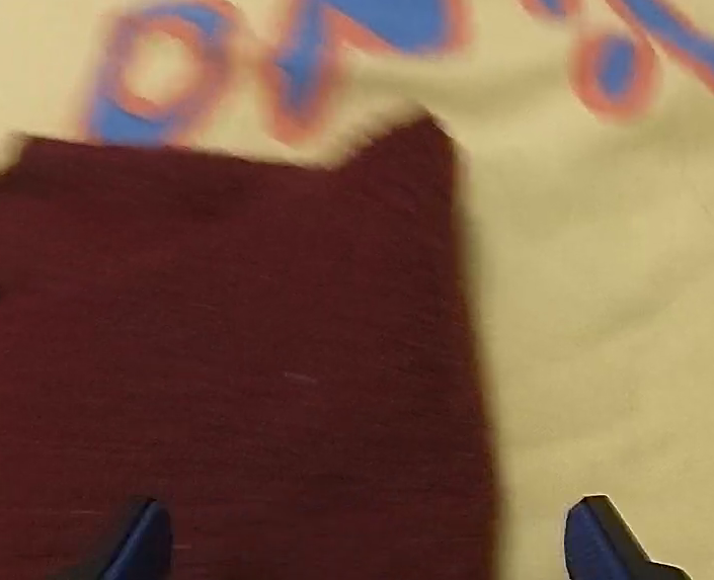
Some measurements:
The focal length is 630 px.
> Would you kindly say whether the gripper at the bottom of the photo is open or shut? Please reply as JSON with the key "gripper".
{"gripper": "open"}
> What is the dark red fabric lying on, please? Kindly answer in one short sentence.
The dark red fabric is lying on a pale yellow fabric.
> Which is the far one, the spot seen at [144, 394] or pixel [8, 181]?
pixel [8, 181]
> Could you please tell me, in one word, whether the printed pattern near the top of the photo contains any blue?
Yes
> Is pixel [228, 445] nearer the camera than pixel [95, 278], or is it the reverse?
pixel [228, 445]
